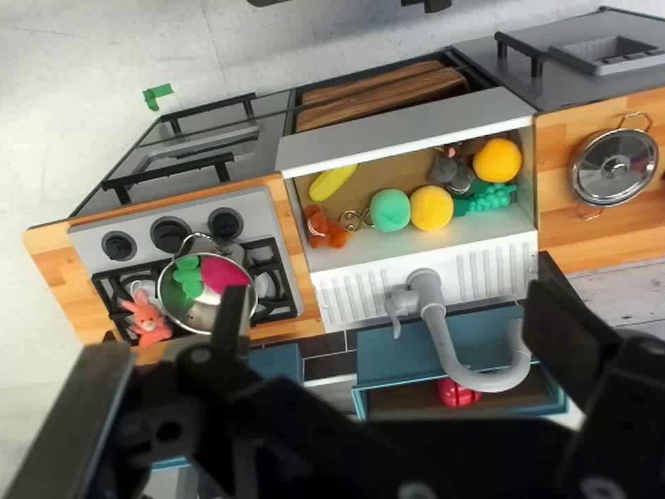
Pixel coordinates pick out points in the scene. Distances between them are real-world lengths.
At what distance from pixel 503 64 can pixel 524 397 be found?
57.0 cm

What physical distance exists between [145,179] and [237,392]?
2.394 ft

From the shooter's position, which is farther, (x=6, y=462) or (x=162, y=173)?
(x=6, y=462)

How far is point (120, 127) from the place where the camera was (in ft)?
4.03

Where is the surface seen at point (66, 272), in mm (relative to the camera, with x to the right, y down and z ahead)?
(-396, 34, 739)

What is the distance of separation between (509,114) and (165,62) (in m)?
0.82

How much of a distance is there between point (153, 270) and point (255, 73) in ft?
2.15

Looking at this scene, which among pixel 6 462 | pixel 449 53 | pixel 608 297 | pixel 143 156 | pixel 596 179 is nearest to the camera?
pixel 596 179

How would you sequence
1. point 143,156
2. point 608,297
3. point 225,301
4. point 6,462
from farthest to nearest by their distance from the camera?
point 6,462
point 143,156
point 608,297
point 225,301

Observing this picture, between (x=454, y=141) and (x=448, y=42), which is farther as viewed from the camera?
(x=448, y=42)

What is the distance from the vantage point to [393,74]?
1100mm

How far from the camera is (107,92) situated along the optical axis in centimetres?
118.7

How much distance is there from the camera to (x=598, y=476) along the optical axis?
73mm

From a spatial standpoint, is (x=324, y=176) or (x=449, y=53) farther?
(x=449, y=53)

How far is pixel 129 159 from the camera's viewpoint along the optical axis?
0.93 meters

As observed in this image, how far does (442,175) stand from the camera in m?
0.79

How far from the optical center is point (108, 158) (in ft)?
4.16

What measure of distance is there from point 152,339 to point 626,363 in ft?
2.39

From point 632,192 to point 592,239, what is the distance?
9.4cm

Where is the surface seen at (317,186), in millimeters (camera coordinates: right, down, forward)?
(-23, -95, 770)

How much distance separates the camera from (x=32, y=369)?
161.8 cm

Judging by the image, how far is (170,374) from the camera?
0.11 metres

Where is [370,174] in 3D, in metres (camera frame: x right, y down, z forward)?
(0.058, -0.118, 0.798)
